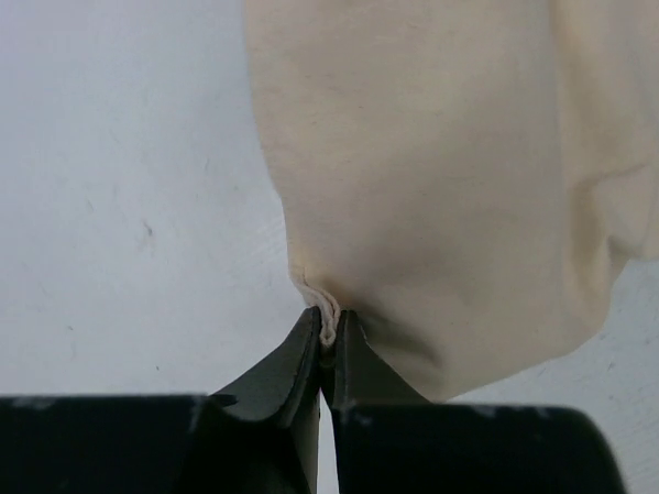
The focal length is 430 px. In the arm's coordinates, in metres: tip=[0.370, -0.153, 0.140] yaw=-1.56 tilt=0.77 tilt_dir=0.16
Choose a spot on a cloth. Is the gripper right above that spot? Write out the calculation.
Cloth: pixel (475, 156)
Where the gripper would land: (349, 301)
Error right in the image ≈ 0.055 m
Error up in the image ≈ 0.064 m
Image right, in the arm's axes = (cos(yaw), sin(yaw)) = (cos(-1.56), sin(-1.56)) = (0.011, -1.000)
Image up, in the arm's axes = (-sin(yaw), cos(yaw)) = (1.000, 0.011)
Move = error right × image right + error up × image up = 0.055 × (0.011, -1.000) + 0.064 × (1.000, 0.011) = (0.065, -0.054) m
Target = tip + move = (0.370, -0.153) + (0.065, -0.054) = (0.435, -0.207) m
Length of the move = √(0.065² + (-0.054)²) = 0.085 m
Lined up (within 0.02 m)? 0.085 ≥ 0.02, so no
